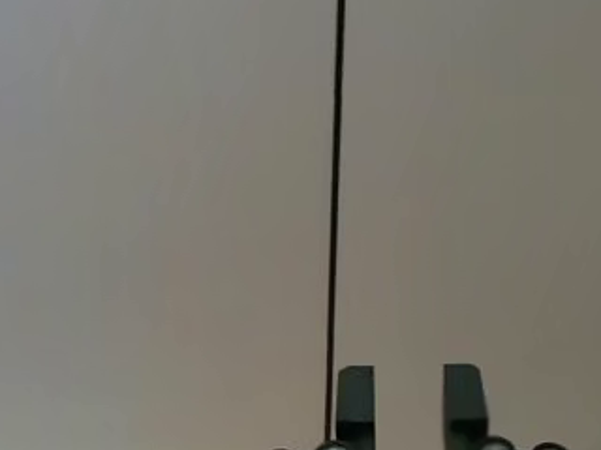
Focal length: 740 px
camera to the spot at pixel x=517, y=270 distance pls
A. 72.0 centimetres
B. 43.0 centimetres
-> B
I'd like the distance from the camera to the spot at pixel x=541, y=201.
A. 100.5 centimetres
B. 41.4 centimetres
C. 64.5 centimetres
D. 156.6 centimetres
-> B
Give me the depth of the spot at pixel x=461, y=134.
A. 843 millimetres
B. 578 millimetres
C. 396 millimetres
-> C
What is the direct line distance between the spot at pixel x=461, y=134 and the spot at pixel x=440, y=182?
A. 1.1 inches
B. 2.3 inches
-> A
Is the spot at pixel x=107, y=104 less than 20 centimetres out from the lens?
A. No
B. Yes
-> A
